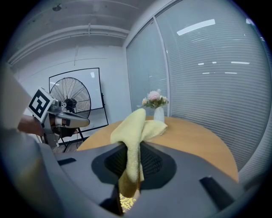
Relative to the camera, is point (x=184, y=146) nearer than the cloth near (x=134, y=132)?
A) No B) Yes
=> A
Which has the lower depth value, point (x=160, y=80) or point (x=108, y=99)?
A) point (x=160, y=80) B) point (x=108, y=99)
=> A
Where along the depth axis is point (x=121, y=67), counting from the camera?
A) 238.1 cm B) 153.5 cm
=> B
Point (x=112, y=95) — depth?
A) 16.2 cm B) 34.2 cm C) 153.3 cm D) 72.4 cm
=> C
